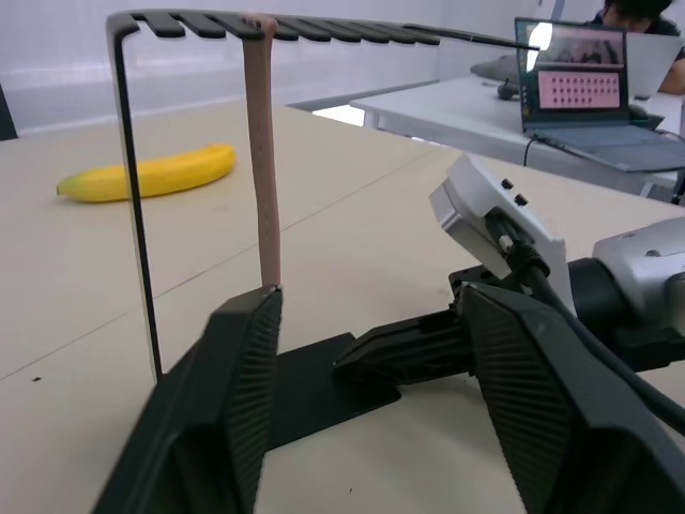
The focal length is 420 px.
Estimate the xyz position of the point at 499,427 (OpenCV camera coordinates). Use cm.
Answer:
(3.1, 3.3, 8.1)

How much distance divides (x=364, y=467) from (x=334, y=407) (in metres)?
0.03

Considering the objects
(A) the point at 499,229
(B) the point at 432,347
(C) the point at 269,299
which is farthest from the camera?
(B) the point at 432,347

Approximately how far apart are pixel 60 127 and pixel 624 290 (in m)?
0.76

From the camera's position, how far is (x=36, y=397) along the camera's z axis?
208 mm

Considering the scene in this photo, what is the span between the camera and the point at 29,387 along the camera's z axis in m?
0.21

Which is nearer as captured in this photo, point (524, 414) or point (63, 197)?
point (524, 414)

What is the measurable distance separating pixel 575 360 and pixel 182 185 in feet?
1.33

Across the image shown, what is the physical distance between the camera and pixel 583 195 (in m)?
0.52

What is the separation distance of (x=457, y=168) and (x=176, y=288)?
20.7cm

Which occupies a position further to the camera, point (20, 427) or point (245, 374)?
point (20, 427)

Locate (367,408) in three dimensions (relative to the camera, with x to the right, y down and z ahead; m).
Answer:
(0.015, 0.077, 0.216)

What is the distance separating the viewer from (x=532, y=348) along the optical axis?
0.220ft

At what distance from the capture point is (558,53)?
886 millimetres

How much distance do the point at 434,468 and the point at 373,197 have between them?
0.31m

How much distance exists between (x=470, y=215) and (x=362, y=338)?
97mm

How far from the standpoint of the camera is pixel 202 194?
0.42 m

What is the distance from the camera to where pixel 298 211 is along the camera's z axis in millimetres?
415

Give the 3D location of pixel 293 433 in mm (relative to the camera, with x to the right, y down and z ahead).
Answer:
(-21, 83, 201)

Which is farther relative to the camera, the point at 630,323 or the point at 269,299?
the point at 630,323

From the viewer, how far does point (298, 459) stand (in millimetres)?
192

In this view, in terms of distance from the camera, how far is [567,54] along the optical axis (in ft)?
2.93

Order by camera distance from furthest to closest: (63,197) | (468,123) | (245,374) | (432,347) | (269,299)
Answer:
(468,123) → (63,197) → (432,347) → (269,299) → (245,374)
